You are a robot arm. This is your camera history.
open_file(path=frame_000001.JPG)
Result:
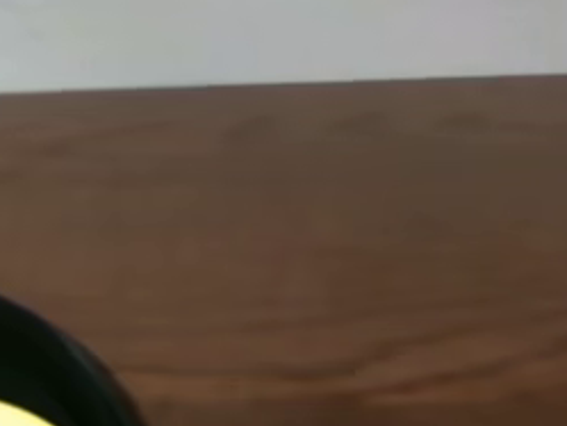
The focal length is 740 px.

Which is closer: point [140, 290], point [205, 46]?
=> point [140, 290]
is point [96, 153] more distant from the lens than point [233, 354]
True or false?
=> true
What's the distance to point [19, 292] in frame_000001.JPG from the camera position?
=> 382 millimeters
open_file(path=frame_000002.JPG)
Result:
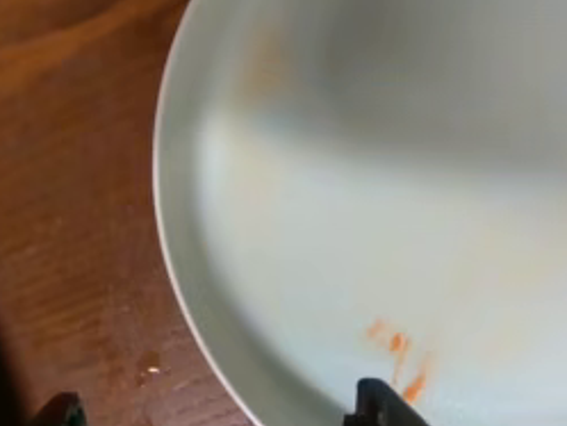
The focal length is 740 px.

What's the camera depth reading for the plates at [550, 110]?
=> 206 millimeters
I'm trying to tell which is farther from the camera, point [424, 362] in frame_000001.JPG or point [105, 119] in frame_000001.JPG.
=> point [105, 119] in frame_000001.JPG
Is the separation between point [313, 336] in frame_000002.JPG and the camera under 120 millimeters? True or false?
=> false
